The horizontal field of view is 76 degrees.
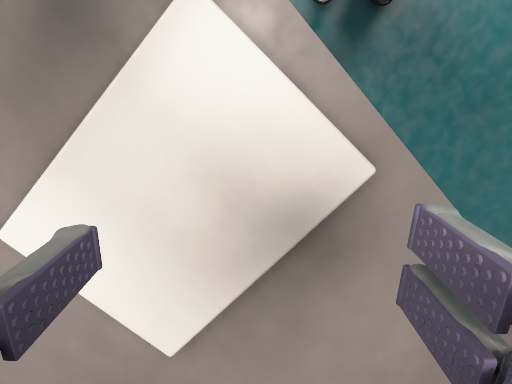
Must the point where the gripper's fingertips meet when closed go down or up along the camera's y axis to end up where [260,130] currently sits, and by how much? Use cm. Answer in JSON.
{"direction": "up", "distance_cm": 7.6}

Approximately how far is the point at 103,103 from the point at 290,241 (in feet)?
0.677

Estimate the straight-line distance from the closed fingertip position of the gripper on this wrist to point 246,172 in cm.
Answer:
16.8

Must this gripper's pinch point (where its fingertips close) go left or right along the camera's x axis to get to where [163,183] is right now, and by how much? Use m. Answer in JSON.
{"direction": "left", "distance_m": 0.083}

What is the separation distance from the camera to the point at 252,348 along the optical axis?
14.48 inches

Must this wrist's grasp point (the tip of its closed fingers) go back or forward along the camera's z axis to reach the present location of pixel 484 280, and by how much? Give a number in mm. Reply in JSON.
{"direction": "back", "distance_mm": 43}

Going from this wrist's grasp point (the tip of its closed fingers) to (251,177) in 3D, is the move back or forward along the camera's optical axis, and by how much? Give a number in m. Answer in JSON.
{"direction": "forward", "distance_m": 0.164}

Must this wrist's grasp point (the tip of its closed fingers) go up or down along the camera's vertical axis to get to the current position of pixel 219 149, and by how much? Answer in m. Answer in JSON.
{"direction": "up", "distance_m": 0.060}

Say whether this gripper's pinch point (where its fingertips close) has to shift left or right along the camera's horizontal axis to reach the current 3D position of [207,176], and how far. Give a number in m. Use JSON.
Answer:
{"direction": "left", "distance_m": 0.043}

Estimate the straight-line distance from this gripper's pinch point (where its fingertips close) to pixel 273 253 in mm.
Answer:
193

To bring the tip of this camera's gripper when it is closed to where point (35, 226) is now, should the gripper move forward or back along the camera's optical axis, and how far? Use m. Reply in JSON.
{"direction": "forward", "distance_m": 0.183}

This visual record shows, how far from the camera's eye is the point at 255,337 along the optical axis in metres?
0.363

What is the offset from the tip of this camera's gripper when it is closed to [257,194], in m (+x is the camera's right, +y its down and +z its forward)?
(0.003, -0.021, 0.170)

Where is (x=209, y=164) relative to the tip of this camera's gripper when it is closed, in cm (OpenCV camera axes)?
(-4.0, -4.8, 16.1)

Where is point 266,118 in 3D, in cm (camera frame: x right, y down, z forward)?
(0.9, -6.2, 27.6)

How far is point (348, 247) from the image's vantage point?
325 mm

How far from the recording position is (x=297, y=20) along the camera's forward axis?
0.261m

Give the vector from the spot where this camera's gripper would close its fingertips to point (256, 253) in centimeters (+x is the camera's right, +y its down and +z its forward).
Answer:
(0.2, 3.7, 18.9)

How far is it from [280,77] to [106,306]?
28.7 centimetres

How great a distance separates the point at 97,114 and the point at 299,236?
21.0 cm
